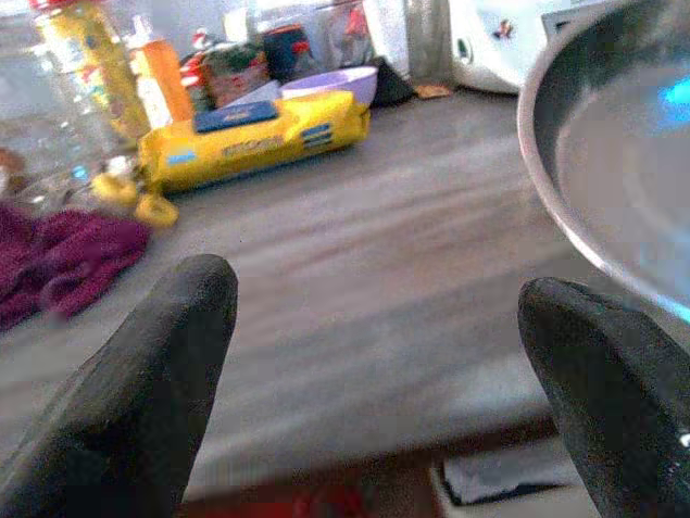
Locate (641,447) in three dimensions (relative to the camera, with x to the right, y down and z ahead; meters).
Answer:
(0.042, 0.027, 0.062)

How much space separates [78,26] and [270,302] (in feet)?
1.92

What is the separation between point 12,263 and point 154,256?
0.10 metres

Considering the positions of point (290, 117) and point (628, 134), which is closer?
point (628, 134)

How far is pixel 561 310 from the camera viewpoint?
0.09 meters

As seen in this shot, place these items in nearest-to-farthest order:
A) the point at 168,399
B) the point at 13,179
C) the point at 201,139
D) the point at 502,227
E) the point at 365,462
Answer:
the point at 168,399, the point at 365,462, the point at 502,227, the point at 201,139, the point at 13,179

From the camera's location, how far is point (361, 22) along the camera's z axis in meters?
0.68

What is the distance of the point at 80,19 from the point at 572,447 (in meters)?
0.76

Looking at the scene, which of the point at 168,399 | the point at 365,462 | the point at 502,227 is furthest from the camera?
the point at 502,227

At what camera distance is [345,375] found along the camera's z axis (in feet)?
0.67

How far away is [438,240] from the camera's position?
0.29 metres

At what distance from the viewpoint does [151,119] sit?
0.63 metres

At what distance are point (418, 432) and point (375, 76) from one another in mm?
535

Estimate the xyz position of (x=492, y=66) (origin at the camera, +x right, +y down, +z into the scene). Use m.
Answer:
(0.172, -0.224, 0.509)

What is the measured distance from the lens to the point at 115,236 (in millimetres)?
338

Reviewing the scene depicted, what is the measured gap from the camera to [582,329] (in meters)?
0.08

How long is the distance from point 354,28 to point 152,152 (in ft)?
1.35

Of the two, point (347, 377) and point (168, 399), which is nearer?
point (168, 399)

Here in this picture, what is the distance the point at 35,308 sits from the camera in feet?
1.01

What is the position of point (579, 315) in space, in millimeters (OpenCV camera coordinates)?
(43, 10, 80)

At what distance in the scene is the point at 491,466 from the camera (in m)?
0.63

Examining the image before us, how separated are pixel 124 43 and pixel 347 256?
1.917 ft

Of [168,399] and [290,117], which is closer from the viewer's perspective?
[168,399]
